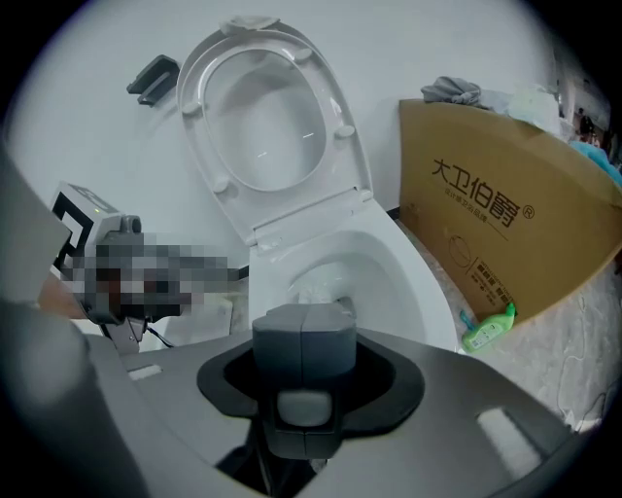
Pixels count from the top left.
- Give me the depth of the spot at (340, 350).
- about 68 mm
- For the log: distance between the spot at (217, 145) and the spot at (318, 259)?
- about 373 mm
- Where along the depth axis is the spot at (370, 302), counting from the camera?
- about 409 mm
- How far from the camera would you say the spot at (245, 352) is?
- about 65 mm
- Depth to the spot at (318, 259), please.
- about 410 mm
